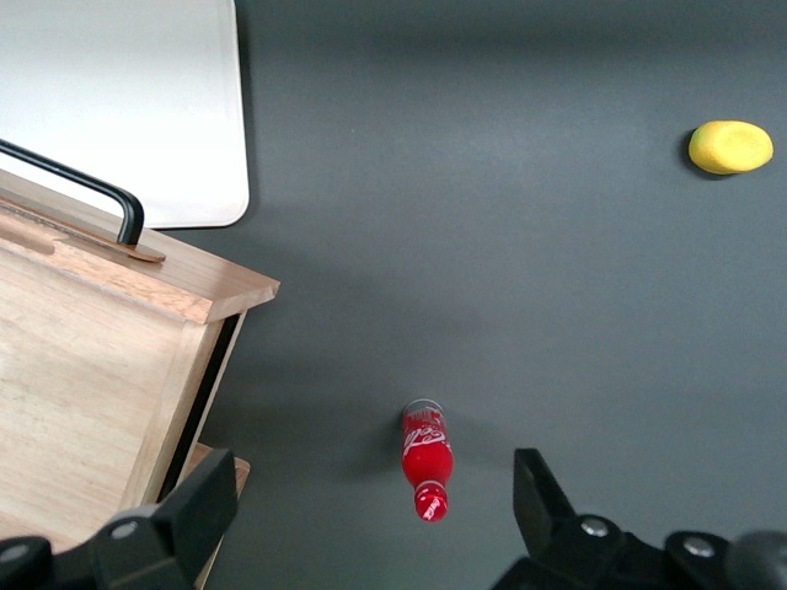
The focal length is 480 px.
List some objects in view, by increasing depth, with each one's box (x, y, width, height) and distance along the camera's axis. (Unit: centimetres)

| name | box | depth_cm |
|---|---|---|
| wooden box | [0, 171, 278, 381] | 35.8 |
| red soda bottle | [402, 399, 52, 123] | 46.0 |
| yellow lemon | [689, 120, 84, 55] | 50.6 |
| white rectangular board | [0, 0, 248, 229] | 53.0 |

